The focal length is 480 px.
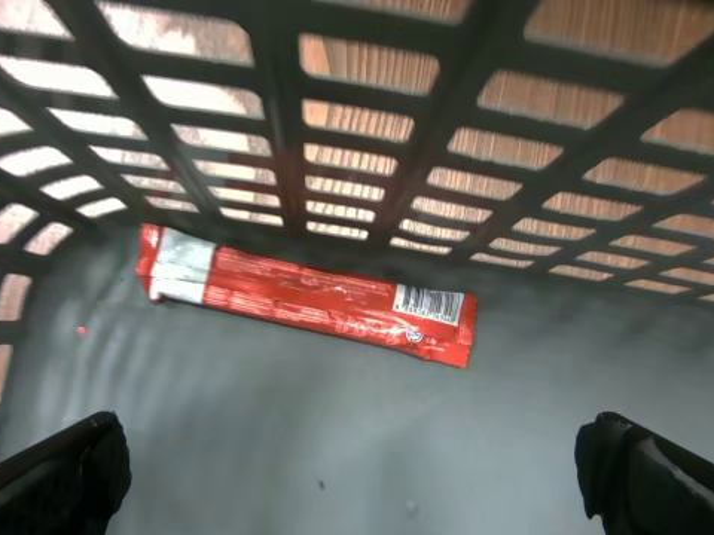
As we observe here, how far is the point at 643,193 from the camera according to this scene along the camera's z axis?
0.426ft

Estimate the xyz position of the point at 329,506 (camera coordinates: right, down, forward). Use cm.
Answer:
(-1.2, 10.8, 21.6)

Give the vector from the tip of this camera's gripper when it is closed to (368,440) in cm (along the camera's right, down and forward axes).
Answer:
(0.6, 4.5, 12.6)

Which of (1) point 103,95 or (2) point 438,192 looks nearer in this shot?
(1) point 103,95

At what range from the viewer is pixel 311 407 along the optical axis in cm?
22.1

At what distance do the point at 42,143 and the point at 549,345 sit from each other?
0.720ft

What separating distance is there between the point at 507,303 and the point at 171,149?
16.4 centimetres

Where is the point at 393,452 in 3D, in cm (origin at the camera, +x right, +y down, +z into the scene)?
(1.7, 8.5, 22.1)

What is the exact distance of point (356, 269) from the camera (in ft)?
0.72

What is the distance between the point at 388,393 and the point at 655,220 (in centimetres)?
13.1

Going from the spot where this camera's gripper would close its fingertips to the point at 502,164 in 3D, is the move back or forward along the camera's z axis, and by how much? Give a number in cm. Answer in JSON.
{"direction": "forward", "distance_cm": 3.0}

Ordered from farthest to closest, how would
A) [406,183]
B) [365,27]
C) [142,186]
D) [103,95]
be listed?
[142,186] > [406,183] > [103,95] > [365,27]

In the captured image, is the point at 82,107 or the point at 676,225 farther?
the point at 676,225

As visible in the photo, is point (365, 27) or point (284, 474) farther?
point (284, 474)

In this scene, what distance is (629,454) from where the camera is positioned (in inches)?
3.25

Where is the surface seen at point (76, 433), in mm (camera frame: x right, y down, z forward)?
(-48, 28, 82)

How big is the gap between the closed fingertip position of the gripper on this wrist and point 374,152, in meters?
0.07

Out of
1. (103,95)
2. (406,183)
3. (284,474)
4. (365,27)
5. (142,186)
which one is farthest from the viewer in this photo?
(284,474)

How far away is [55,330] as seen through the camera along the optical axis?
21.2cm

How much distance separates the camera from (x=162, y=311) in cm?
22.0

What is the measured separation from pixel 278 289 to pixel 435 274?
2.87 inches

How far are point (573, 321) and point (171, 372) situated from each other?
19.0cm

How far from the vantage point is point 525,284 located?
0.23m

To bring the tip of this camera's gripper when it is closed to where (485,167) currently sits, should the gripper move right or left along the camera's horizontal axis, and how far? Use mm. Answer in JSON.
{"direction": "right", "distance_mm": 34}

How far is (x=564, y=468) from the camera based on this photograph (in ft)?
0.73

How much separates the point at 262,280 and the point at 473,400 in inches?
4.43

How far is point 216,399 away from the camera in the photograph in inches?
8.58
